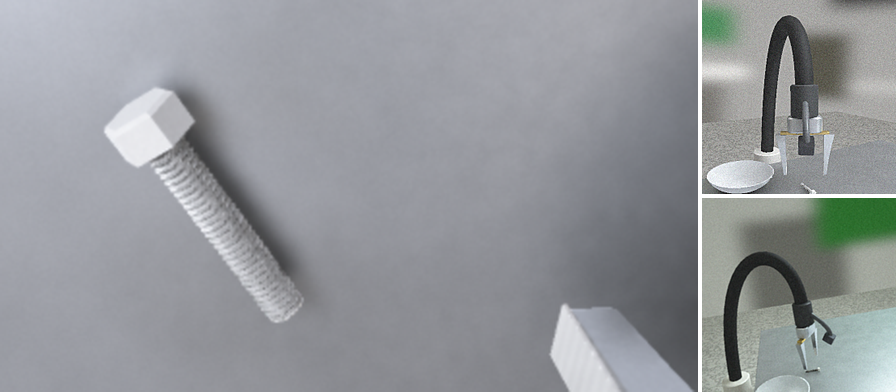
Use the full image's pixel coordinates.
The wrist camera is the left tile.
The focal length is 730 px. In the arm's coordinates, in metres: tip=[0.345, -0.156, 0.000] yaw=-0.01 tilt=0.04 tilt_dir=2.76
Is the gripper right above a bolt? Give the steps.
Bolt: at (163, 146)
Where the gripper would land: (254, 186)
Gap right in the picture ≈ -0.014 m
Gap up in the picture ≈ 0.014 m
Picture right, in the arm's axes = (cos(yaw), sin(yaw)) = (cos(-0.01), sin(-0.01)) = (1.000, -0.010)
Picture up, in the arm's axes = (-sin(yaw), cos(yaw)) = (0.010, 1.000)
Move = gap right · picture right + gap up · picture up = -0.014 · (1.000, -0.010) + 0.014 · (0.010, 1.000) = (-0.014, 0.014) m
Goal = tip + move = (0.345, -0.156) + (-0.014, 0.014) = (0.331, -0.142) m
Distance to move = √((-0.014)² + 0.014²) = 0.01980 m
Lined up (within 0.02 m)? 0.01980 < 0.02, so yes
